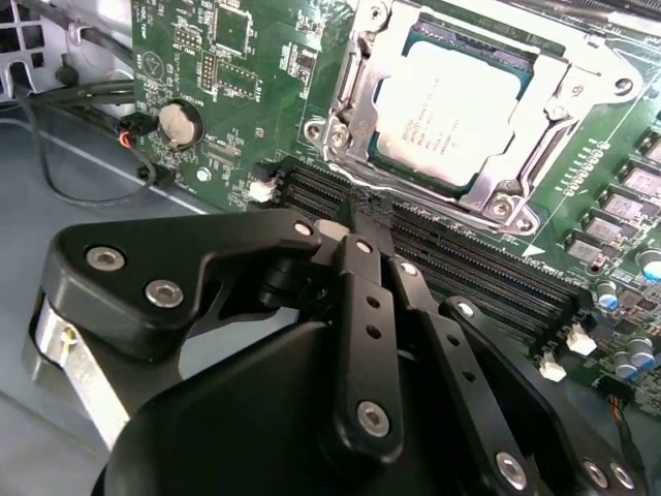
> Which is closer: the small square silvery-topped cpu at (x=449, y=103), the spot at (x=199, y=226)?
the spot at (x=199, y=226)
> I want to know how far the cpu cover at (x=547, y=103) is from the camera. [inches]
5.3in
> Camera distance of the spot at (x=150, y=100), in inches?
7.9in
